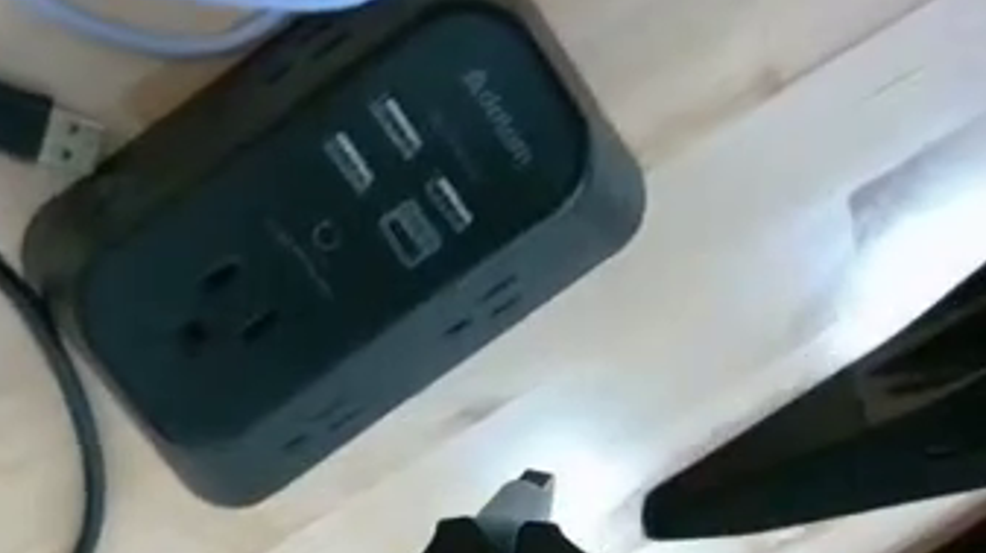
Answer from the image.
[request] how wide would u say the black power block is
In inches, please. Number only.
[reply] 4.4
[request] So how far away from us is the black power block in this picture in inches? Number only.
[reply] 7.4
